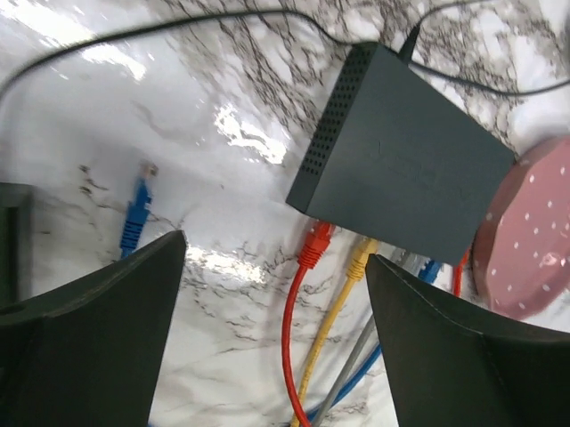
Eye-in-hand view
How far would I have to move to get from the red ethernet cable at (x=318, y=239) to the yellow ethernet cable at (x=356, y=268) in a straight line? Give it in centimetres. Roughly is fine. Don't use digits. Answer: Four centimetres
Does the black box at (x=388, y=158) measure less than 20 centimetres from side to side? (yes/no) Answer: Yes
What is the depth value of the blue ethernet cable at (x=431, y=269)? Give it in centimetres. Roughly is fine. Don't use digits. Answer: Twenty-eight centimetres
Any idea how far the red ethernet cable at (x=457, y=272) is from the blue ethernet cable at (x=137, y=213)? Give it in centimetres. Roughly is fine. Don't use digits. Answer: Twenty-eight centimetres
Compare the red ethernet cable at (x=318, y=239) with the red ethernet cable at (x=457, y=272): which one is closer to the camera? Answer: The red ethernet cable at (x=318, y=239)
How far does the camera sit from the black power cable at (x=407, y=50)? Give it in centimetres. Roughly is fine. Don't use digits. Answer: Twenty-one centimetres
